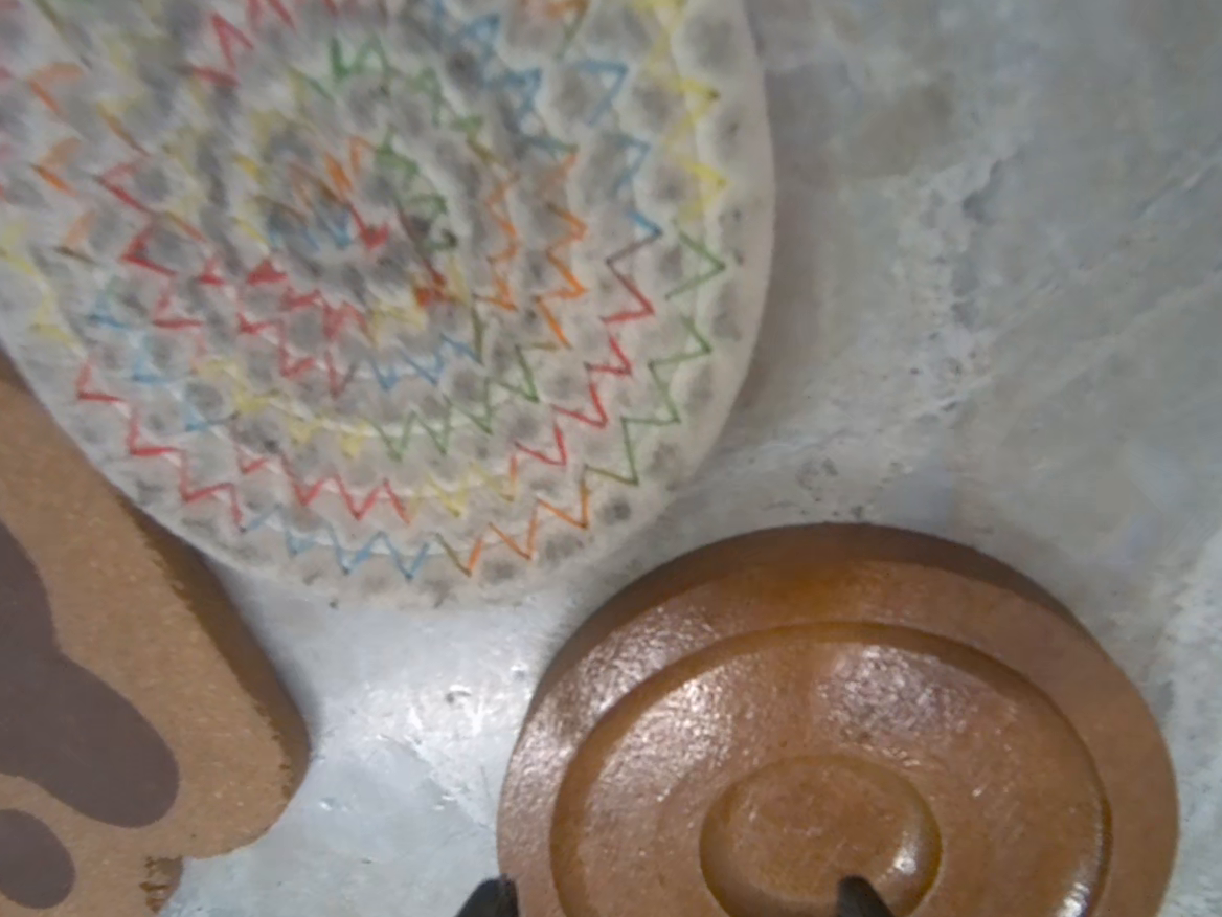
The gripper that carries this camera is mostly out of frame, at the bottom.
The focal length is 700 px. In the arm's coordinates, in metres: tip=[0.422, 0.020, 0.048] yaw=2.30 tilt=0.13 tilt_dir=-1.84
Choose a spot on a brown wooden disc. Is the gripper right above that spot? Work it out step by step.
Brown wooden disc: pixel (832, 713)
Where the gripper would land: (679, 781)
Error right in the picture ≈ 0.023 m
Error up in the picture ≈ 0.014 m
Picture right, in the arm's axes = (cos(yaw), sin(yaw)) = (cos(2.30), sin(2.30)) = (-0.666, 0.746)
Picture up, in the arm's axes = (-sin(yaw), cos(yaw)) = (-0.746, -0.666)
Move = error right * picture right + error up * picture up = 0.023 * (-0.666, 0.746) + 0.014 * (-0.746, -0.666) = (-0.026, 0.008) m
New position = tip + move = (0.422, 0.020) + (-0.026, 0.008) = (0.396, 0.028) m
Distance to move = sqrt((-0.026)^2 + 0.008^2) = 0.027 m
Lined up (within 0.02 m)? 0.027 >= 0.02, so no
